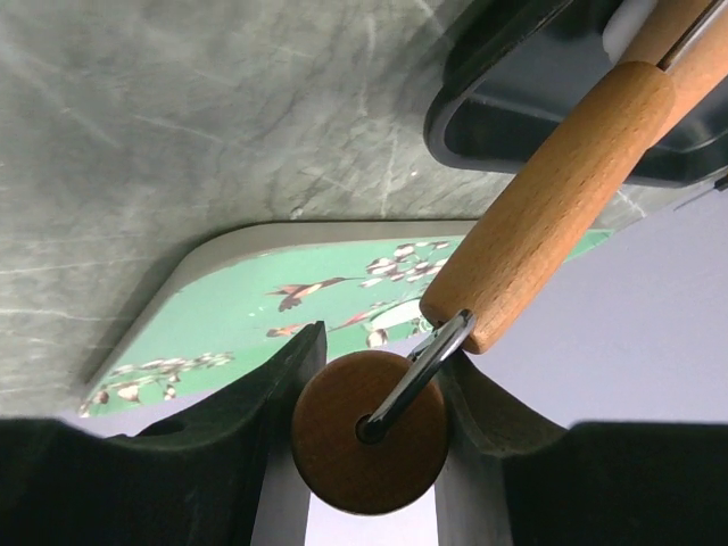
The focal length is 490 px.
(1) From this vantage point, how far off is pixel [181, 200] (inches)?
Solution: 7.5
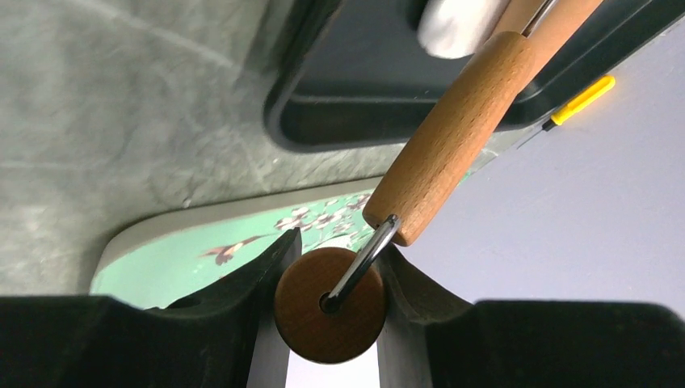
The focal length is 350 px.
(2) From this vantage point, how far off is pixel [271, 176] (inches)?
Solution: 9.5
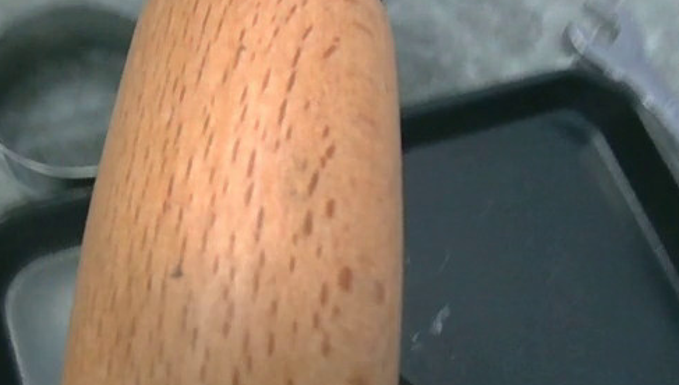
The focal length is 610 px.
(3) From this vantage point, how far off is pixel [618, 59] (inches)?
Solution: 14.4
